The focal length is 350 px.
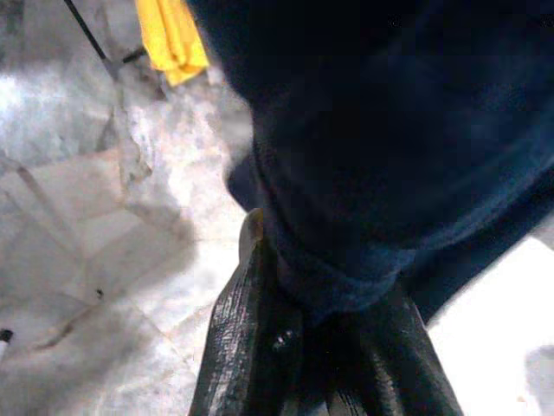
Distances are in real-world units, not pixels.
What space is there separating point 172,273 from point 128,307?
118 mm

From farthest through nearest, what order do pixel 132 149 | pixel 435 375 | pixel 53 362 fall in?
pixel 132 149
pixel 53 362
pixel 435 375

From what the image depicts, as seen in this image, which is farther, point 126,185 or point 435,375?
point 126,185

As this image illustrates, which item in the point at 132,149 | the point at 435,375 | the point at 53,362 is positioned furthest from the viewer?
the point at 132,149

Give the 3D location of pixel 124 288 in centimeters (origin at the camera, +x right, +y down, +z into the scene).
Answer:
(-35.4, 18.3, 79.8)

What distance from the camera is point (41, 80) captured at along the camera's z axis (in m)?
1.10

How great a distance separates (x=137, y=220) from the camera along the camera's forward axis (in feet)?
2.83

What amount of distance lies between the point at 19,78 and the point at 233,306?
138.6 cm

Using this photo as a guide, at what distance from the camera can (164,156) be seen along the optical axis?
943mm

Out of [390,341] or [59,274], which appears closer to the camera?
[390,341]

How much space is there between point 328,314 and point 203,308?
2.483ft

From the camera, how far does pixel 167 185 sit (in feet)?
2.96

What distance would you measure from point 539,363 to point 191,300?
75.1cm

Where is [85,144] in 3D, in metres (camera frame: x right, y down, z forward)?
(-0.539, -0.175, 0.970)

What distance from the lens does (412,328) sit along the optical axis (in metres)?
0.06

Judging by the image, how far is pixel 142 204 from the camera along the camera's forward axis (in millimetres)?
879

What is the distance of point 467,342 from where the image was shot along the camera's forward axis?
0.75 metres

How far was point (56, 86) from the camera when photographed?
1081mm

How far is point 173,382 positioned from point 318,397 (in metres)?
0.74

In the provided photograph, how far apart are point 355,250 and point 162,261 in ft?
2.71

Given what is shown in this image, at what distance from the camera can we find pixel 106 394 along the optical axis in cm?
70.1

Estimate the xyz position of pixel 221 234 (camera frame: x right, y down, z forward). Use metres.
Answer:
(-0.140, 0.064, 0.841)
